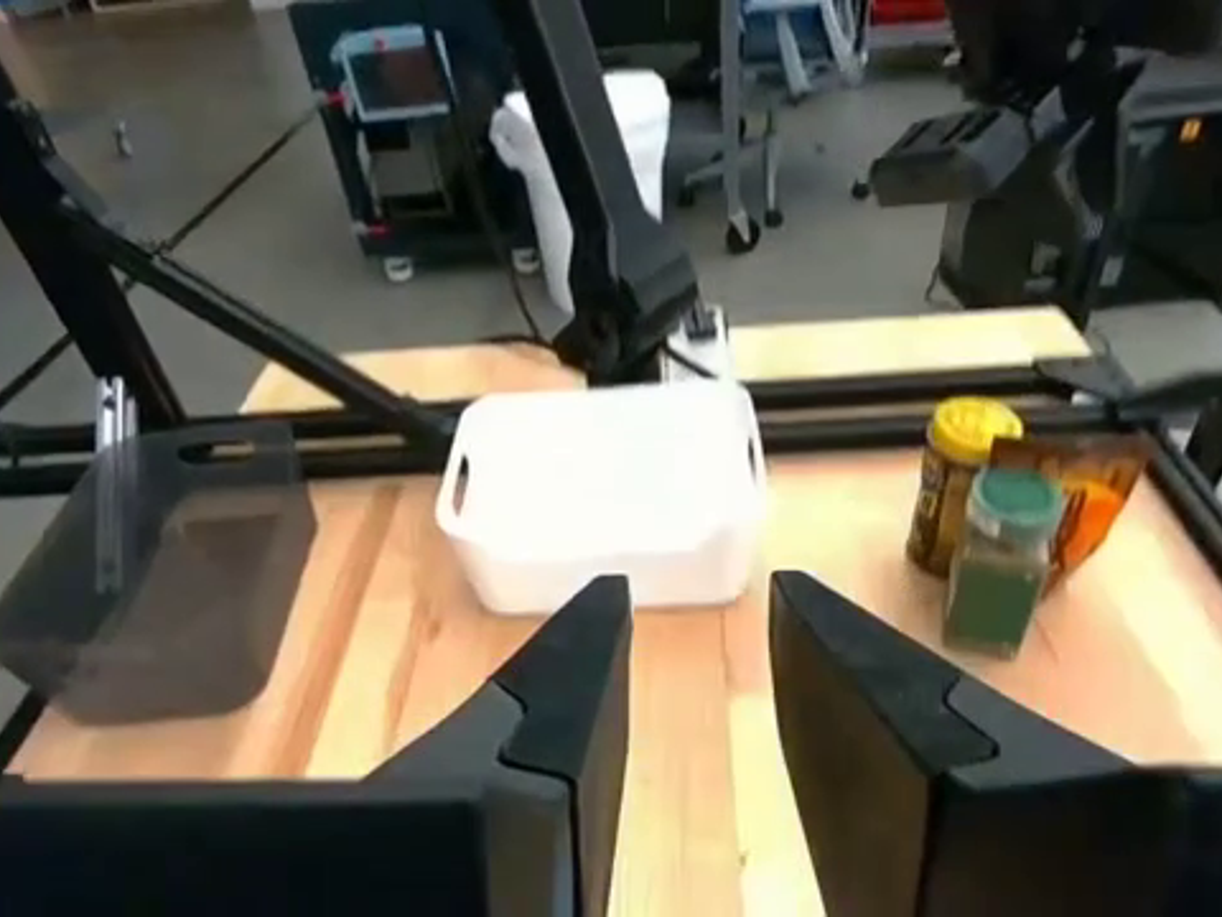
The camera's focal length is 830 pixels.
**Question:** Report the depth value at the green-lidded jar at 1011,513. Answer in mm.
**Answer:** 409 mm, roughly.

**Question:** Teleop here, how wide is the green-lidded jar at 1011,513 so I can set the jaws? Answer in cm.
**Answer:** My estimate is 4.6 cm.

